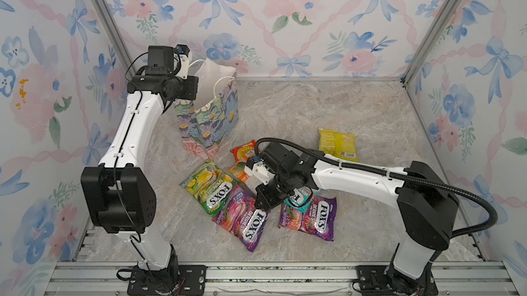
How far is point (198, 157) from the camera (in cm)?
98.9
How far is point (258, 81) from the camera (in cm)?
122.5
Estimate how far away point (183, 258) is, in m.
0.795
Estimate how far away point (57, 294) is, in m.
0.736
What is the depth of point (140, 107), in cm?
55.4
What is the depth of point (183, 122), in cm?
88.4
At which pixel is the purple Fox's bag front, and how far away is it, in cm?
(319, 218), 83.2 cm
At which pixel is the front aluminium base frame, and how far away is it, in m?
(235, 291), 0.746 m
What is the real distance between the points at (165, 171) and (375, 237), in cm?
68.7
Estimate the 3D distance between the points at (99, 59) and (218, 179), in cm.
60.1
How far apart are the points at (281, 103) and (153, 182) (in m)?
0.556
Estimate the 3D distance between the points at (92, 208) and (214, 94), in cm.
42.2
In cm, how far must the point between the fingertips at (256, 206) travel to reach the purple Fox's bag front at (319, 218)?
18.9
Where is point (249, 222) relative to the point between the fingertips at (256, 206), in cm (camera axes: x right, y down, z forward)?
-2.0, 4.0, -1.2
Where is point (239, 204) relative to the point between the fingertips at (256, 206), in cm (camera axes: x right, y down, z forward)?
-5.0, -0.5, 0.7
